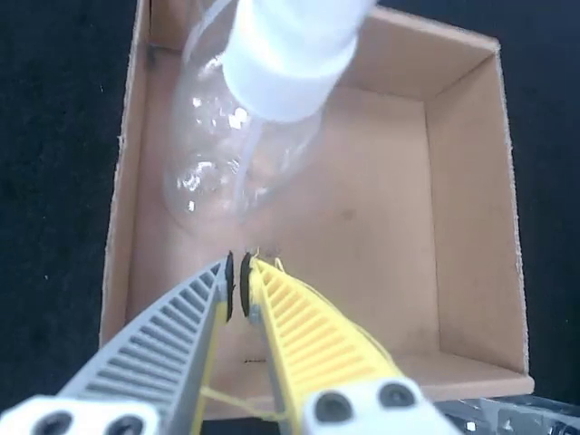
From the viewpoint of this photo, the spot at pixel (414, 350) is 0.21 meters away.
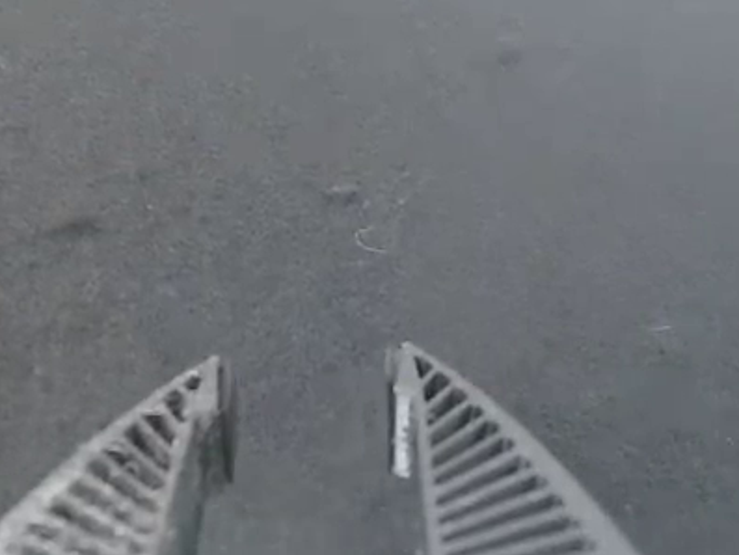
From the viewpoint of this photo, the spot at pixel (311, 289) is 0.25 meters away.
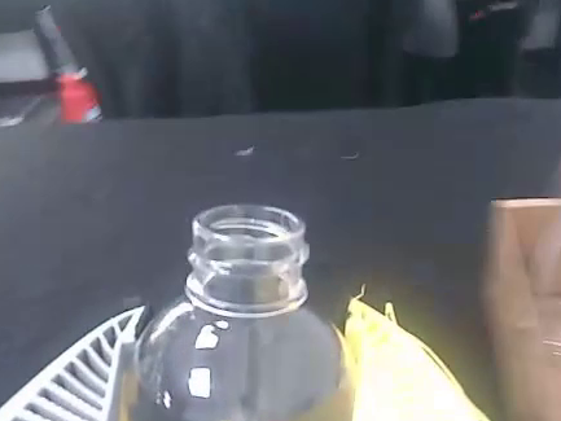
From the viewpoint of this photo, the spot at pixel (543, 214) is 0.26 meters away.
